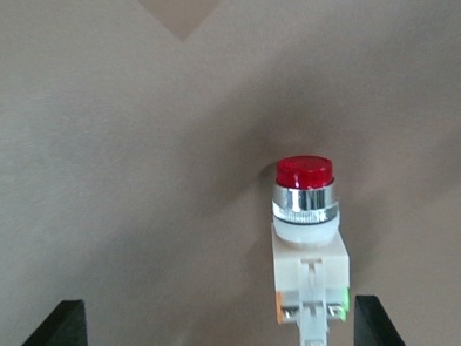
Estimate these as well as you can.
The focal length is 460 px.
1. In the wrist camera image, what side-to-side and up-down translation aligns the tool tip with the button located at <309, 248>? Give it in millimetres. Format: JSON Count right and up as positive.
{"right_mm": 34, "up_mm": 15}
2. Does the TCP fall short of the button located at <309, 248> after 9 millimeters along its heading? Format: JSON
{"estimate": true}
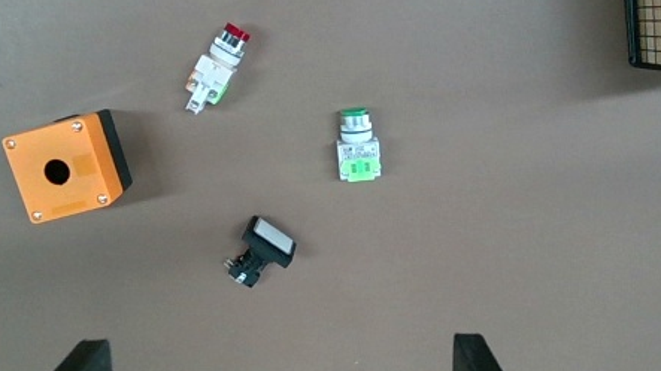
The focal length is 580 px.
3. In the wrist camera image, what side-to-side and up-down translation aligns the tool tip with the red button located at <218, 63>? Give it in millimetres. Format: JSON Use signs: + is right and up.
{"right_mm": -80, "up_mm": 91}
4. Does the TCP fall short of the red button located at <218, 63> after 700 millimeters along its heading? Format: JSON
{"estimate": false}
